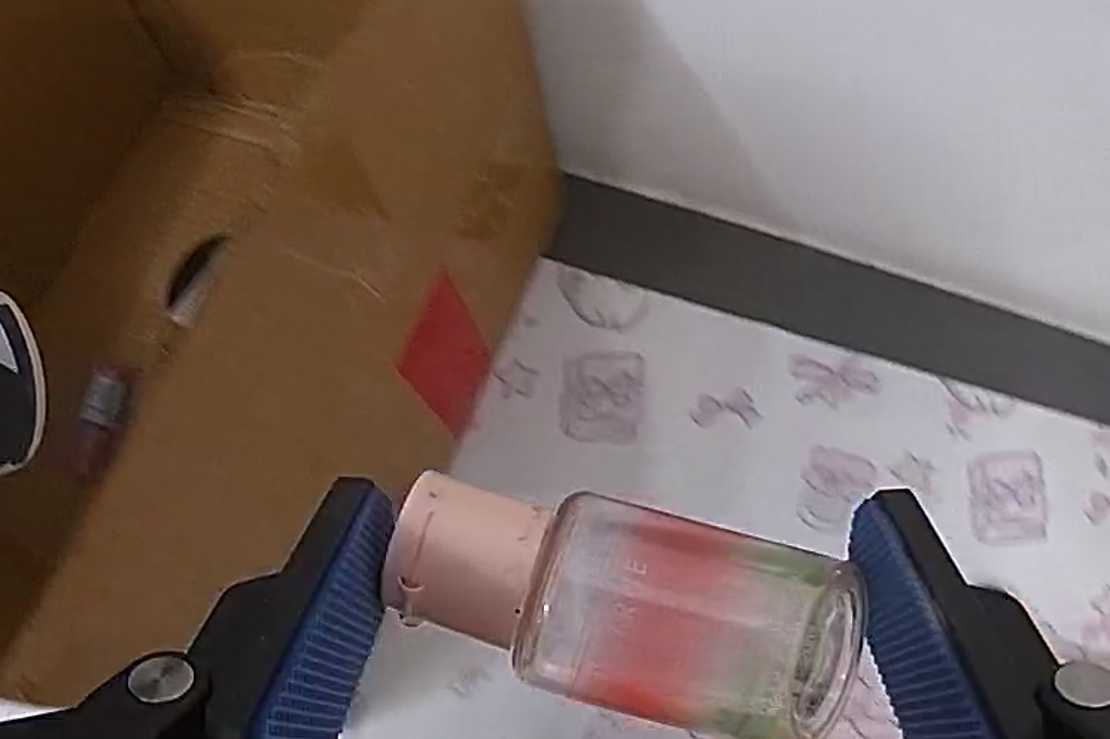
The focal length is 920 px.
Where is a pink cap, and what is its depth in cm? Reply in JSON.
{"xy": [459, 563], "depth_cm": 10.7}
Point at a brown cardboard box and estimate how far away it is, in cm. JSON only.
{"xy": [152, 39], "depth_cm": 48.3}
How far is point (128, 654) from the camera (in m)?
0.202
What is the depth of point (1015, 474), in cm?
38.9
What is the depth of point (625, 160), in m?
0.451
